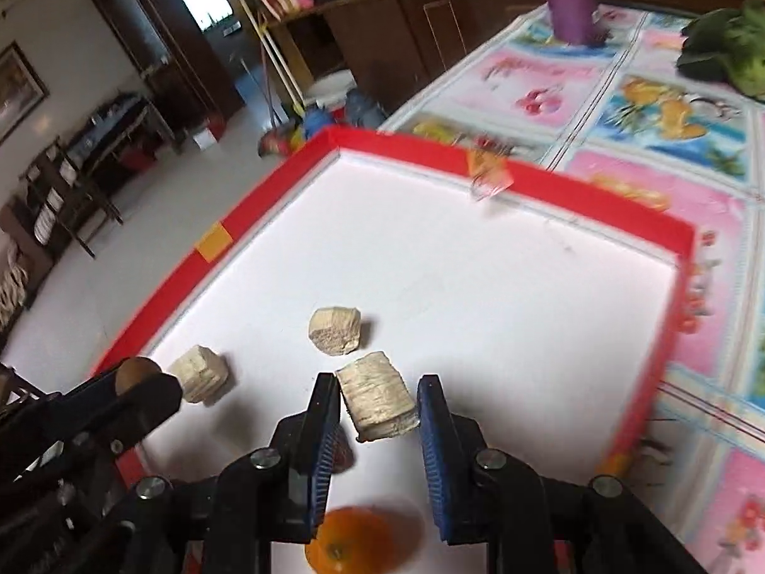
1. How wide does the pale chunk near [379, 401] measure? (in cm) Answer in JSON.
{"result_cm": 1.9}
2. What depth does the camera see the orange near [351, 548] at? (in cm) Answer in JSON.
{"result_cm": 10.3}
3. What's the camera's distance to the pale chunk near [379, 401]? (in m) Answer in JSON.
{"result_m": 0.111}
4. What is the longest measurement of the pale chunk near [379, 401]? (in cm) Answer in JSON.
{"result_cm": 2.7}
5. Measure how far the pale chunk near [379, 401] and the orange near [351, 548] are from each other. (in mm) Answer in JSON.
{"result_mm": 51}
